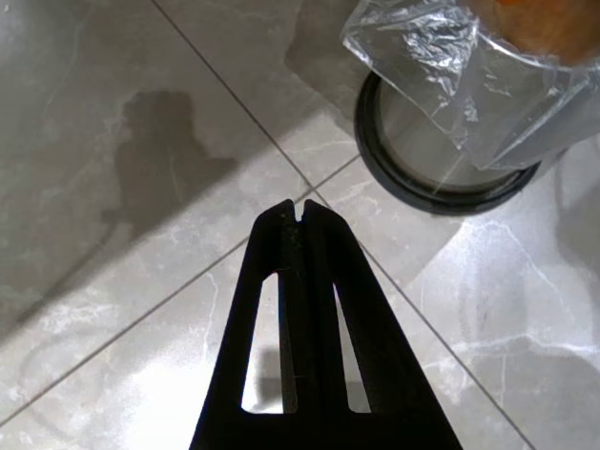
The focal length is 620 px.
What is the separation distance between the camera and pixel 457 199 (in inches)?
29.33

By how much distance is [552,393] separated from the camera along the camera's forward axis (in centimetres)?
70.2

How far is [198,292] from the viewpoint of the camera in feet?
2.318

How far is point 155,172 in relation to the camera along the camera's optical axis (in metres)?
0.748

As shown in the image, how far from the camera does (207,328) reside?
0.692 meters

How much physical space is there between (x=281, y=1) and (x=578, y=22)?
1.223 ft

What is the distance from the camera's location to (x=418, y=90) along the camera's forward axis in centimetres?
48.5

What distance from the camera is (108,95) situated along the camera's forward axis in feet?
2.544

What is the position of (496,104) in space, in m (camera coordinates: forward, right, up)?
(0.479, 0.145, 0.089)

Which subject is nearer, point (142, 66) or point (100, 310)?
point (100, 310)

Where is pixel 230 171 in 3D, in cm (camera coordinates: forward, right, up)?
(75.5, -8.6, 6.5)

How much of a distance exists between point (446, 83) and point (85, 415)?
50.1 cm

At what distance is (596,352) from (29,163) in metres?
0.702

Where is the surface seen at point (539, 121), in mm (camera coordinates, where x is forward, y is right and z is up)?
(486, 179, 77)

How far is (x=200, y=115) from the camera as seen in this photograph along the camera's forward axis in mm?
775

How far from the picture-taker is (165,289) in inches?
27.73

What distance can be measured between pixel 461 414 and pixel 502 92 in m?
0.375

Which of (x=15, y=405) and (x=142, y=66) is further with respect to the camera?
(x=142, y=66)

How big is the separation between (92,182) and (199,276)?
179 millimetres

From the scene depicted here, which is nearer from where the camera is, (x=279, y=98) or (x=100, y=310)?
(x=100, y=310)

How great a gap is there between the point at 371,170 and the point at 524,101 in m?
0.300
